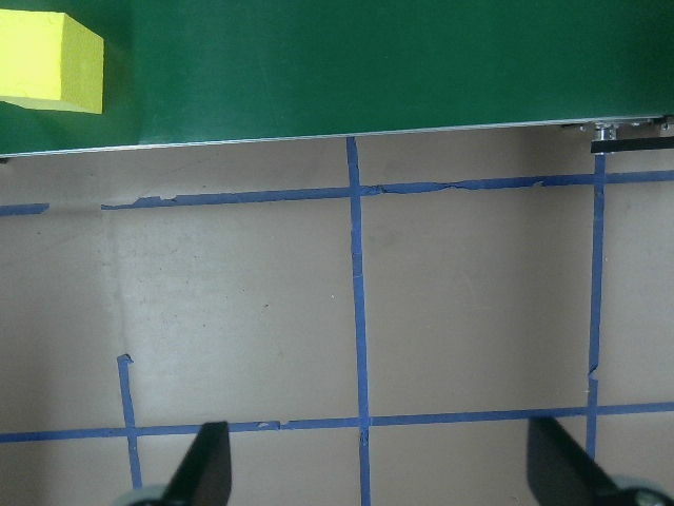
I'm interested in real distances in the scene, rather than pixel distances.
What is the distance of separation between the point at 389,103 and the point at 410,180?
110 mm

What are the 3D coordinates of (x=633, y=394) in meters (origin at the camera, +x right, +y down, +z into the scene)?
(0.316, 0.154, 0.526)

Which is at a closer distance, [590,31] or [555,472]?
[555,472]

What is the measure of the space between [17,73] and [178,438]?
15.14 inches

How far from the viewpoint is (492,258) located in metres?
0.505

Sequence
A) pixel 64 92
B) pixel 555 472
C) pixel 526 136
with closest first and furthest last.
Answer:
pixel 555 472, pixel 64 92, pixel 526 136

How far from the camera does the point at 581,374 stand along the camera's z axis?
0.523 m

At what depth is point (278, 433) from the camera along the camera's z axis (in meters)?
0.533

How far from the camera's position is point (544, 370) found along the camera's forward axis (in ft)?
1.712

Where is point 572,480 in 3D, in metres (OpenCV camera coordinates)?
(0.056, 0.055, 0.117)

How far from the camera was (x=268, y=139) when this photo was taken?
407mm

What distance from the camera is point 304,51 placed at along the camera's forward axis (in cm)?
39.5

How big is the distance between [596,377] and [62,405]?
1.900ft

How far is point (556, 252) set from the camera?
1.653 feet

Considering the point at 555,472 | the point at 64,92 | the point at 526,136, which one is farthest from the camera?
the point at 526,136

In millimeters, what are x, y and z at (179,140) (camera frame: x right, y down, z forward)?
(-135, -93, 406)

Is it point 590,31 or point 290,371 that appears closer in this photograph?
point 590,31

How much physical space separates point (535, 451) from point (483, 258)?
14.99 inches

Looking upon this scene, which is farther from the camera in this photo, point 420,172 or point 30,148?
point 420,172

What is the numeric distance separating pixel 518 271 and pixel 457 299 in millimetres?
69

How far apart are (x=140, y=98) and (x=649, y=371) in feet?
1.874

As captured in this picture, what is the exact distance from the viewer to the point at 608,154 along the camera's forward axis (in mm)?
490

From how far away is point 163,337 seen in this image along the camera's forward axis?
0.518 metres
